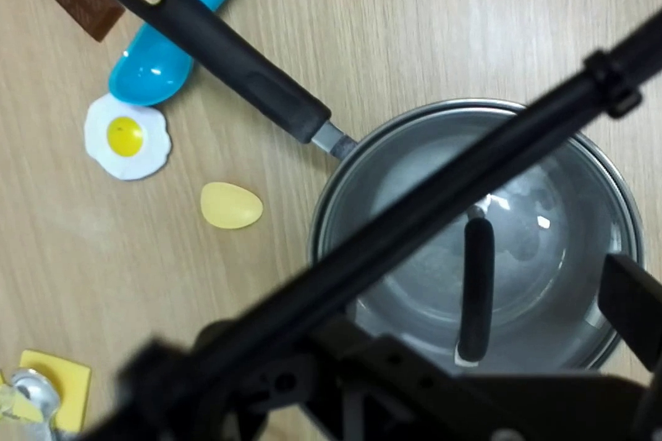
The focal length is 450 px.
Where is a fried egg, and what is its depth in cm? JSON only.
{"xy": [125, 138], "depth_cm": 34.5}
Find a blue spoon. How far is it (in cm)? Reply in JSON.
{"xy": [148, 70], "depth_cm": 32.3}
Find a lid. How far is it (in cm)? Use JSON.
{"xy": [524, 262], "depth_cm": 33.2}
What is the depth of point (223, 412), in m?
0.084
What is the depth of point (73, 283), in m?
0.381
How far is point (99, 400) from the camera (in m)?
0.399
